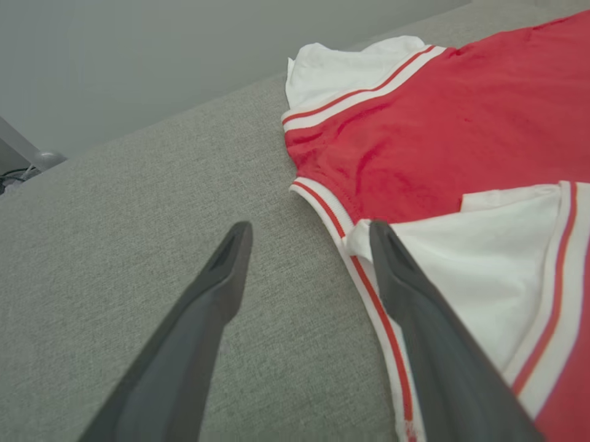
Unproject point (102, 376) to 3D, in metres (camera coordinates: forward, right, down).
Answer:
(0.162, -0.105, 0.084)

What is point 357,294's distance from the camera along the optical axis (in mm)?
160

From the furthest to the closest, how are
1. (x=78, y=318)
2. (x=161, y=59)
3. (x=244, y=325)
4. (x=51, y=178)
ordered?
(x=161, y=59)
(x=51, y=178)
(x=78, y=318)
(x=244, y=325)

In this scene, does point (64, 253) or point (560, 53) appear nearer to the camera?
point (64, 253)

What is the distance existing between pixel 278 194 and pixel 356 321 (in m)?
0.096

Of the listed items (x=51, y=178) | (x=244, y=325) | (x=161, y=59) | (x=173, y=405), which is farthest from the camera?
(x=161, y=59)

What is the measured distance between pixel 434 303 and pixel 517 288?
101mm

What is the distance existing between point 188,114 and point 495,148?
270 mm

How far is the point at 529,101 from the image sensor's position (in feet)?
0.674

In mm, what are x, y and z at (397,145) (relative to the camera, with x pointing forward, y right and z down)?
(196, 68, -50)

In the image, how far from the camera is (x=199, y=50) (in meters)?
0.458

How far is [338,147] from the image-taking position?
0.202m

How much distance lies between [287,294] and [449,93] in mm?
192

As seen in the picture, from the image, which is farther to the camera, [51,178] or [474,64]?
[51,178]

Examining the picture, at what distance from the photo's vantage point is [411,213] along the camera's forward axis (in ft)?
0.561

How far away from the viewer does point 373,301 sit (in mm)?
156

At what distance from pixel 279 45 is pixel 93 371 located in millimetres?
509

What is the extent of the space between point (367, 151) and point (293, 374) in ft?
0.444

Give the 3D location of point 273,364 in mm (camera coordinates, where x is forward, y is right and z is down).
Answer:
(150, -11, 72)

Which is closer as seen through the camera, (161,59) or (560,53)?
(560,53)

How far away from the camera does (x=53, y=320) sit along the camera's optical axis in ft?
0.610

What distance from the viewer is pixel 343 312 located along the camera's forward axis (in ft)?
0.515

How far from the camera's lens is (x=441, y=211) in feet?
0.552
